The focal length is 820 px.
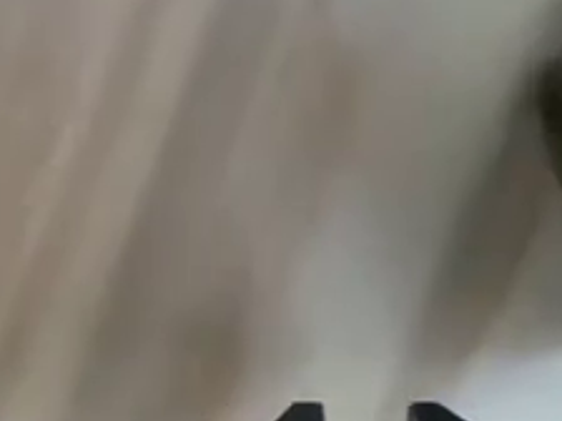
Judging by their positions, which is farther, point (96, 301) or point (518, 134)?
point (518, 134)

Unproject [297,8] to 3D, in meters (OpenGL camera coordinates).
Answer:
(0.002, 0.024, -0.099)

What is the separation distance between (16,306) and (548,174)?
0.258ft

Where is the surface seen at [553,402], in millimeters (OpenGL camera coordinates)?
(48, -33, -138)

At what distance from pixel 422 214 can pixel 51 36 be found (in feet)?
0.181

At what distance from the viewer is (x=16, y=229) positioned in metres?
0.091

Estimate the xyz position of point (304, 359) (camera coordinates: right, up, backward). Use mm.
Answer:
(3, -21, -113)

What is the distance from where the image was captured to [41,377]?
0.318ft

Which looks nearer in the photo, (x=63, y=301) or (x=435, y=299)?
(x=63, y=301)

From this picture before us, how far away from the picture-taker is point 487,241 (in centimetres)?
12.2

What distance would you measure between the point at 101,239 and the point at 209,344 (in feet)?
0.068

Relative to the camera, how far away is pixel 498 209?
121mm

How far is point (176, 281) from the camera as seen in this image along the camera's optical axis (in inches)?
4.00

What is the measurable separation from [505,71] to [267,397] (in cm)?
5.6

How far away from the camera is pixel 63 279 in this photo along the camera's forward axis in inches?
3.75

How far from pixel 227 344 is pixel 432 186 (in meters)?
0.036

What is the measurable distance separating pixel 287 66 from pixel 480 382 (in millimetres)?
62

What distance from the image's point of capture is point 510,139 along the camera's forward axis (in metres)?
0.119

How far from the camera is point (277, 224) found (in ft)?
0.347

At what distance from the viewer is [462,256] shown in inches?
4.75

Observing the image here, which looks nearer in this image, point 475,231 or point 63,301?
point 63,301
